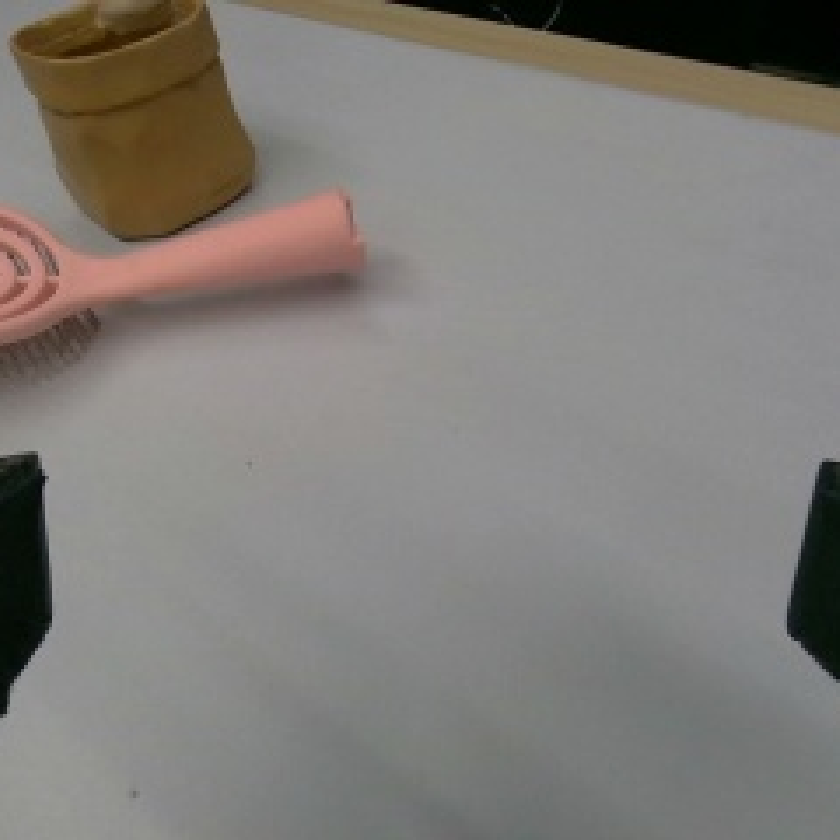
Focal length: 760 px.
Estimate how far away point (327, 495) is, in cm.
22.7
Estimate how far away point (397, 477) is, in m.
0.229
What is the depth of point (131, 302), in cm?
29.9
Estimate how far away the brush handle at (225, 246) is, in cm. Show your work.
Physical span ~ 9.9 cm
Opposite edges: (80, 267), (354, 229)
Apparent span = sqrt((354 - 80)**2 + (267 - 229)**2) = 277 px
Distance = focal length * physical span / apparent span = 760 * 9.9 / 277 = 27.2 cm
